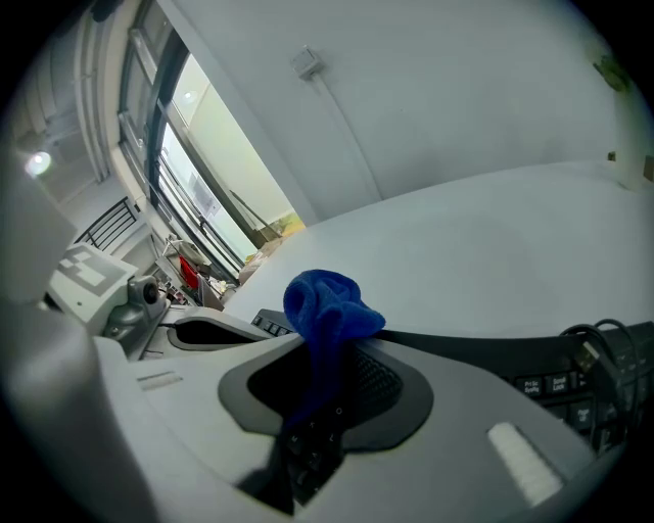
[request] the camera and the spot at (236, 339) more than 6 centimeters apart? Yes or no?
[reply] yes
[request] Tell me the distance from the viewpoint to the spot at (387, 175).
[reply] I'd estimate 46.9 centimeters.
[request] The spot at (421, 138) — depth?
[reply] The camera is 35.3 centimeters from the spot at (421, 138).
